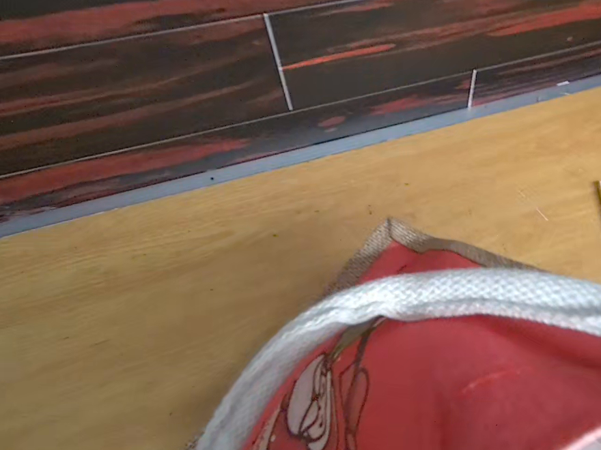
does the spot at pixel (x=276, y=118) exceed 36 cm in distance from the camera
Yes

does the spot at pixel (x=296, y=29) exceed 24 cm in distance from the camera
Yes

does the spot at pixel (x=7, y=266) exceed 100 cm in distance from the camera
No

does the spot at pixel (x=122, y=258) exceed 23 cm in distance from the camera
Yes

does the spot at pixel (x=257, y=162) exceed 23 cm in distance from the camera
Yes

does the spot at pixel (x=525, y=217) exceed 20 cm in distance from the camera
Yes

